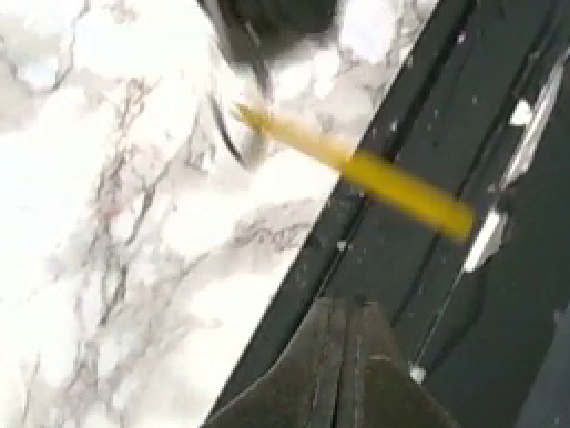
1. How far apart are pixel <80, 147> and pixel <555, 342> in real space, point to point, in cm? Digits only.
26.9
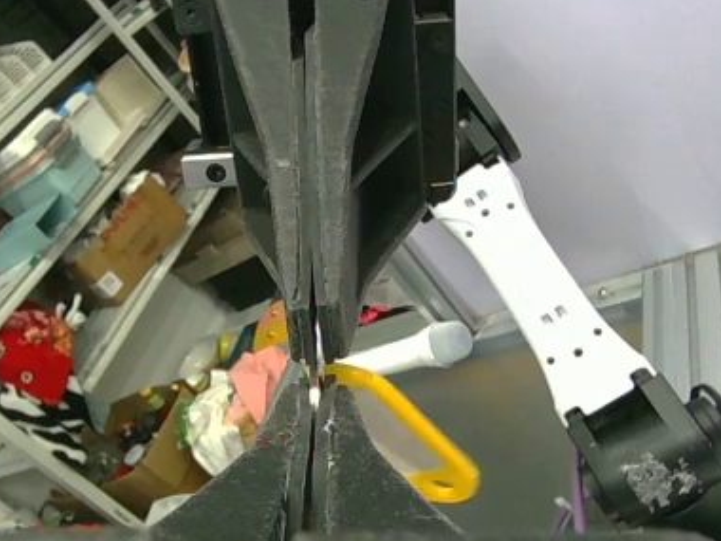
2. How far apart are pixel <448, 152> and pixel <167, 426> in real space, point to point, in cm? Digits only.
203.7
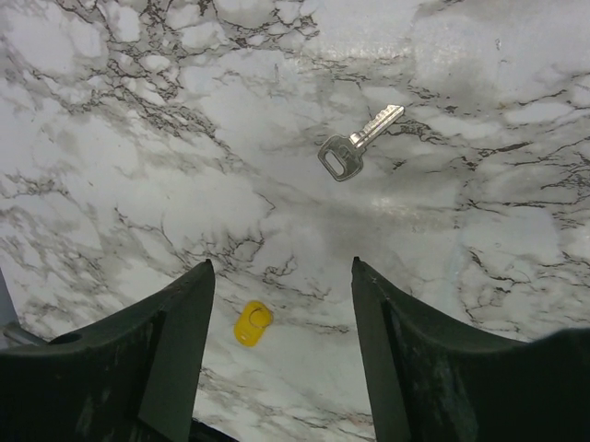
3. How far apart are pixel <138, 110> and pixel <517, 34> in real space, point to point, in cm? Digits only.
23.3
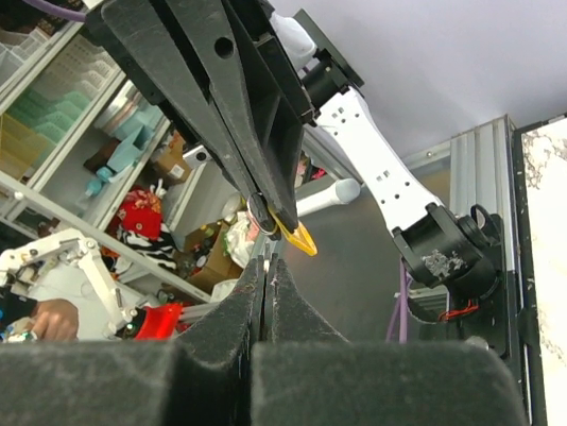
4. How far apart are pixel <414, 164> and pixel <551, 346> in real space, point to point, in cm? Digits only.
40.5
